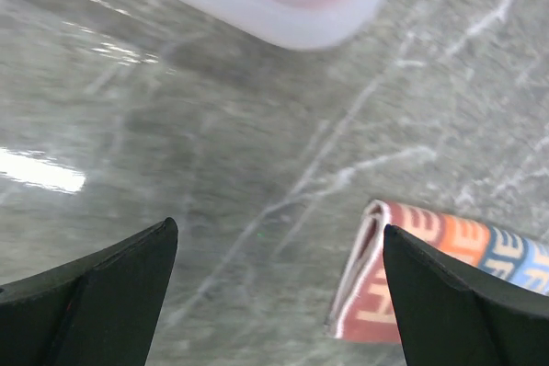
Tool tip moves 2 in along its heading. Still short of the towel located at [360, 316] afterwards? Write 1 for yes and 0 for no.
0
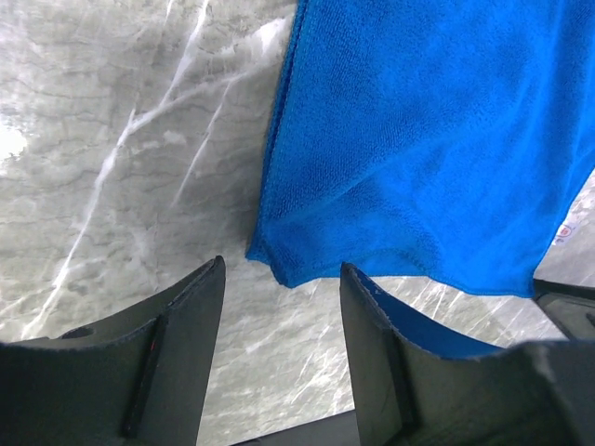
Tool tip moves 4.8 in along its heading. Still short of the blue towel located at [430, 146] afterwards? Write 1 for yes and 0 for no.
0
